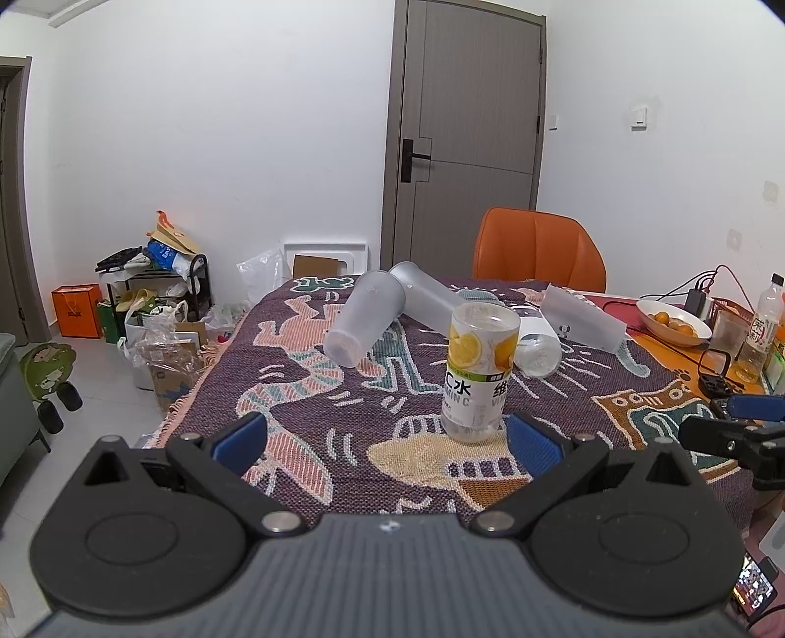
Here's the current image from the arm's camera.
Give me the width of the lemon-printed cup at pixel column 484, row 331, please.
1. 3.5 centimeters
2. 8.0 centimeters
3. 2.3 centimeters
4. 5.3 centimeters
4. 5.3 centimeters
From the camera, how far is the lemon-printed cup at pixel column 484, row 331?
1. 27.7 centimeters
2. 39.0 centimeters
1. 27.7 centimeters
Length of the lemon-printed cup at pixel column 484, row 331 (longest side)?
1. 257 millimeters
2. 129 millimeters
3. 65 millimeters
2. 129 millimeters
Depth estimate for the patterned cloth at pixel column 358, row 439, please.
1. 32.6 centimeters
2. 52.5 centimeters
1. 32.6 centimeters
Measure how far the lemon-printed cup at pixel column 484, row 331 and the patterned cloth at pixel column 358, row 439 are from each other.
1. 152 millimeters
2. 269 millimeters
1. 152 millimeters
